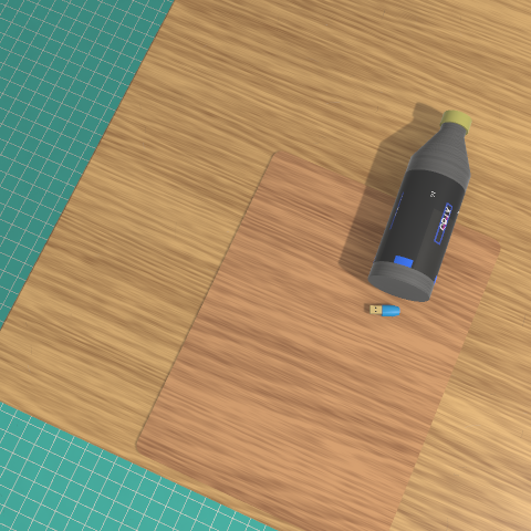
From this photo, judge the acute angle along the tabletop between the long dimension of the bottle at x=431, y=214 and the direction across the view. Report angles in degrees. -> about 69°
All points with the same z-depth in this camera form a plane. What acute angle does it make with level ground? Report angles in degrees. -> about 15°
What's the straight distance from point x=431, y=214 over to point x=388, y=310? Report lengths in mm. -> about 105 millimetres
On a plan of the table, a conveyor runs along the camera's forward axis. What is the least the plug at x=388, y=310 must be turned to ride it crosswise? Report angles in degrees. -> about 2°
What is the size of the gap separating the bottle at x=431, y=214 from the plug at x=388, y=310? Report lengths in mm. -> about 10 millimetres
